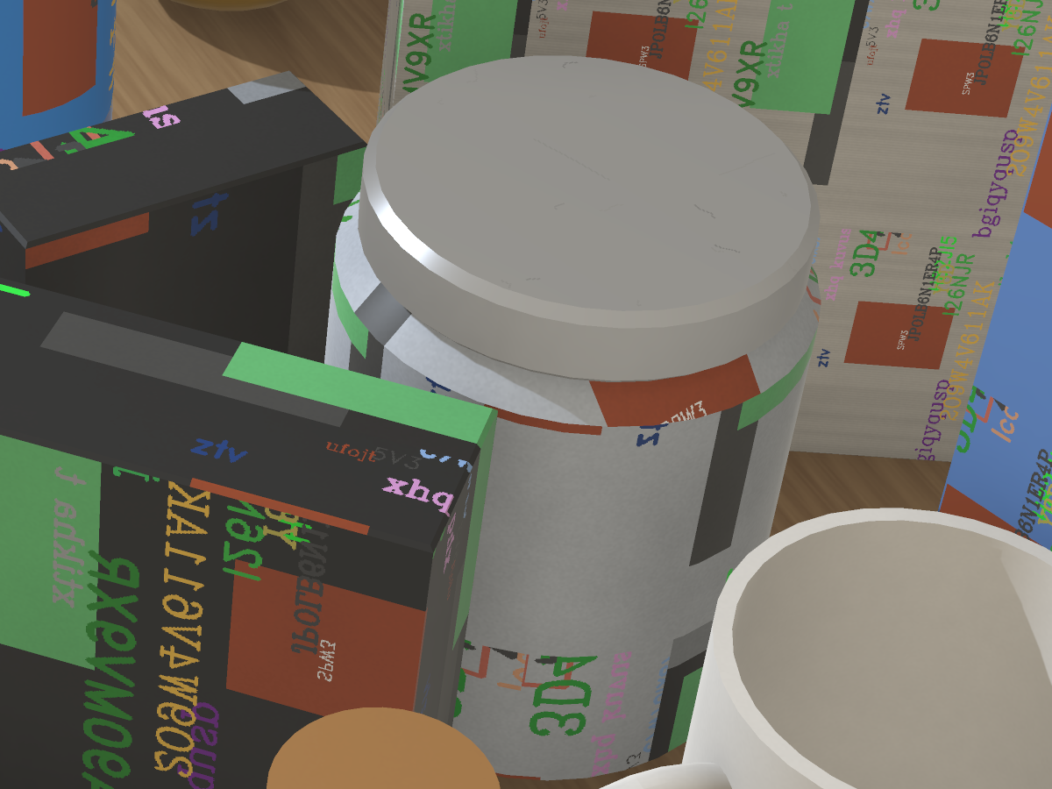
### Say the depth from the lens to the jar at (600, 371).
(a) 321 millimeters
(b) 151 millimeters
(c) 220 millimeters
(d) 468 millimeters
d

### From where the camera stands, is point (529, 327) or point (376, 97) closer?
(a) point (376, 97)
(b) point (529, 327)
b

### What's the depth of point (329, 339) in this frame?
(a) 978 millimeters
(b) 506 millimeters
b

